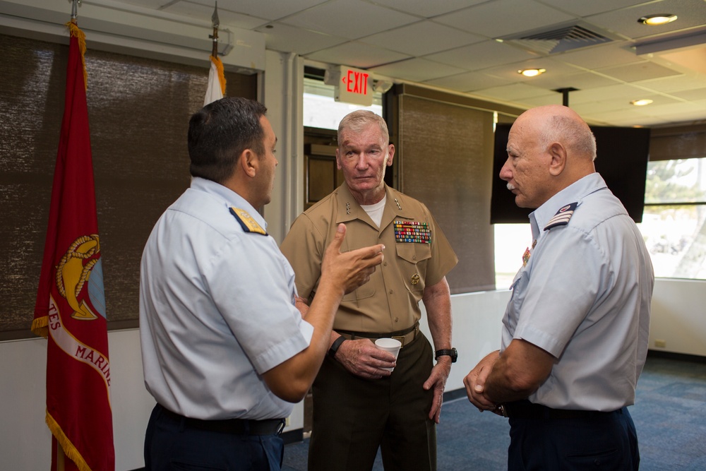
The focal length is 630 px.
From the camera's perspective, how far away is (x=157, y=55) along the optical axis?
3.53 m

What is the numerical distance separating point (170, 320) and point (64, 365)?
5.62 ft

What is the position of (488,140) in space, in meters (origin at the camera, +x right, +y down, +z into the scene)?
(1.24, -0.87, 5.74)

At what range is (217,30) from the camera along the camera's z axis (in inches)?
132

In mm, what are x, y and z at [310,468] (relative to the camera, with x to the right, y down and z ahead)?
(-149, 811, 2182)

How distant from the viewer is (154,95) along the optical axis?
11.7 feet

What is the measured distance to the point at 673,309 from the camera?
274 inches

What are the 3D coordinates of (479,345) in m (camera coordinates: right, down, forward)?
(1.11, 0.97, 5.51)

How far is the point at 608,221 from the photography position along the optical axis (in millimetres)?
1554

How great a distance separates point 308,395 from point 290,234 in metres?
2.36

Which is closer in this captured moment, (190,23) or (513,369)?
(513,369)

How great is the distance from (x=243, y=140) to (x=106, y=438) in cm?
201

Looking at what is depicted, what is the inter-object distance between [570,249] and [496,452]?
2855mm

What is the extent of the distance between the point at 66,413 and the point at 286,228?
182cm

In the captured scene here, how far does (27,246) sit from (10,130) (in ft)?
1.88

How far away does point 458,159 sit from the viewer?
547 cm

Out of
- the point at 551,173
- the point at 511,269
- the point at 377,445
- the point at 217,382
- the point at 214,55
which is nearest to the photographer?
the point at 217,382

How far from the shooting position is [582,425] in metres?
1.57

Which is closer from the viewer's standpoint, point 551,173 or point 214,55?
point 551,173

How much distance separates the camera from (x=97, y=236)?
115 inches

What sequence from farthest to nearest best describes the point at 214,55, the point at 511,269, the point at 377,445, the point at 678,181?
the point at 678,181
the point at 511,269
the point at 214,55
the point at 377,445

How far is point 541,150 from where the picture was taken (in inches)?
67.6

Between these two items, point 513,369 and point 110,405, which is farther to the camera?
point 110,405
